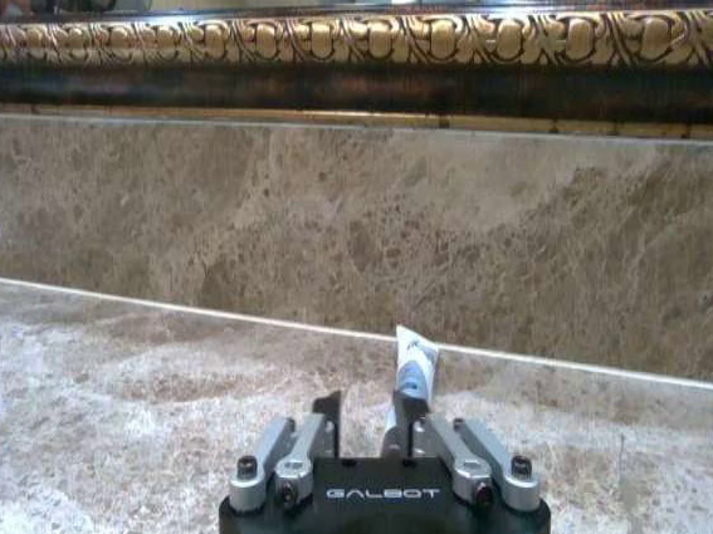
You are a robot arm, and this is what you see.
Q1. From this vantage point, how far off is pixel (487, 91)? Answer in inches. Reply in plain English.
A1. From the lens, pixel (487, 91) is about 10.6 inches away.

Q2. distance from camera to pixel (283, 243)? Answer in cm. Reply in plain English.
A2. The camera is separated from pixel (283, 243) by 32.9 centimetres.

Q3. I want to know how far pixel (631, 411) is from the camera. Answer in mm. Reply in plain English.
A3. The camera is separated from pixel (631, 411) by 261 millimetres.

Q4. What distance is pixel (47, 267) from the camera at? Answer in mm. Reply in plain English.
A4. Measured from the camera, pixel (47, 267) is 388 millimetres away.

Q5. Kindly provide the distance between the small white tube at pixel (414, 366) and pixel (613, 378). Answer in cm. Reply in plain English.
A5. Measured in 3D, the distance from the small white tube at pixel (414, 366) to pixel (613, 378) is 14.6 centimetres.

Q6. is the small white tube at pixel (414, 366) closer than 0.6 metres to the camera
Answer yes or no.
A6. yes

